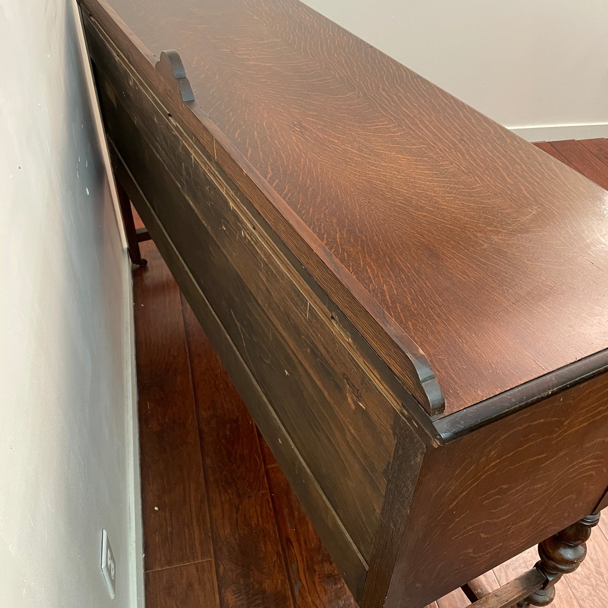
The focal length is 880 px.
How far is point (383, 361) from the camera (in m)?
0.959
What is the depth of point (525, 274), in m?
1.076
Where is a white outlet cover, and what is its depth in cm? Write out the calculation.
Pixel: (108, 564)
Edges: (103, 530), (113, 599)
Span in pixels = sqrt((113 - 103)**2 + (599 - 530)**2) = 70 px
Actual span ~ 10.0 cm
Distance = focal length * actual span / span in pixels = 880 * 10.0 / 70 = 125.7 cm
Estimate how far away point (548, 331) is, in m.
1.012
